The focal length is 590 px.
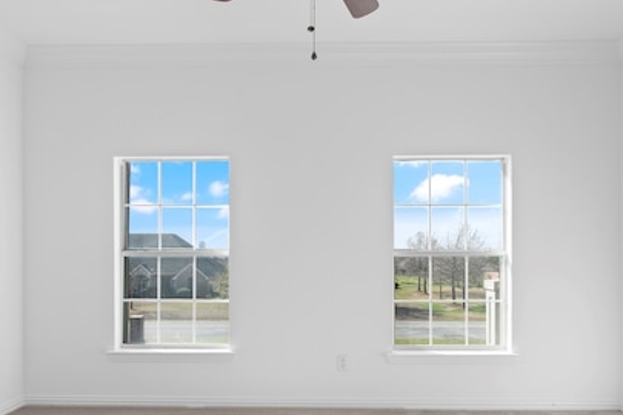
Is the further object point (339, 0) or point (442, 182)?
point (442, 182)

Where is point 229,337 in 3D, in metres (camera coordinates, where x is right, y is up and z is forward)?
(-0.64, -1.02, 4.59)

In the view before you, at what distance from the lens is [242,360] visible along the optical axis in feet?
15.0

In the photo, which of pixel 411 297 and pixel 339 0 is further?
pixel 411 297

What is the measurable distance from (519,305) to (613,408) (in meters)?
1.06

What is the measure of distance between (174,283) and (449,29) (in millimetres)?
2863

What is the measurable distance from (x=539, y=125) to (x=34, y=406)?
4.49m

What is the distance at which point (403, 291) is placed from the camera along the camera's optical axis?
4724 millimetres

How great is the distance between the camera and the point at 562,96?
4624mm

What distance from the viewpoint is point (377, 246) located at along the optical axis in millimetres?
4593

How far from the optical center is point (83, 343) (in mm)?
4638

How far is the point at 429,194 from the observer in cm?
481

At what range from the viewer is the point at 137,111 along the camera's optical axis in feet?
15.6

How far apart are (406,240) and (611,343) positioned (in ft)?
5.71

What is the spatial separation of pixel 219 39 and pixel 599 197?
3121mm

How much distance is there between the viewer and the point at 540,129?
4626 millimetres

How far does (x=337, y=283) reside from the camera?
4.59 meters

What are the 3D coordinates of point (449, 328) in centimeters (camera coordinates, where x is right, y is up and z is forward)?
(112, -97, 471)

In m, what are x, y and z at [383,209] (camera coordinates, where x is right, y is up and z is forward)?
(0.56, -0.02, 4.61)

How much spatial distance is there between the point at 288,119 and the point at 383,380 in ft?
7.11
